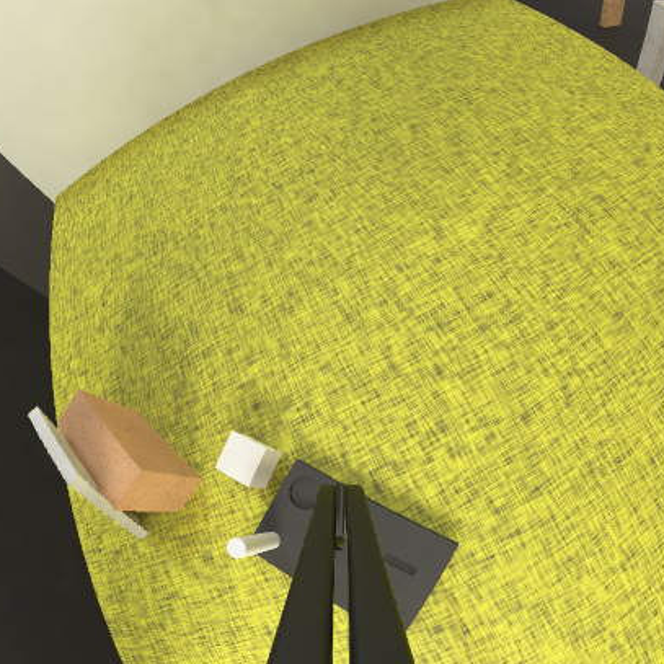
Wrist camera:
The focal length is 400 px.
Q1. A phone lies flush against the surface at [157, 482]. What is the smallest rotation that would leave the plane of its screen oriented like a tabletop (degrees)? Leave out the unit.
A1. 90

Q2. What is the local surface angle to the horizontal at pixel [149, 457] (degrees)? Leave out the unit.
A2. 90

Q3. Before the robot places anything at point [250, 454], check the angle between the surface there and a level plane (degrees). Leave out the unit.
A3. 1

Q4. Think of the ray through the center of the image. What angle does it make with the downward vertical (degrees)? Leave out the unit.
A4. 27

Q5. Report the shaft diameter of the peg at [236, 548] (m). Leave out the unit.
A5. 0.014

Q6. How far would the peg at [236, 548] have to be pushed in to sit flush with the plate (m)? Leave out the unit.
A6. 0.061

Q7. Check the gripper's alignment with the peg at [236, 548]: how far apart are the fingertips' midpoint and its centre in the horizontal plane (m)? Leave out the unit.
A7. 0.097

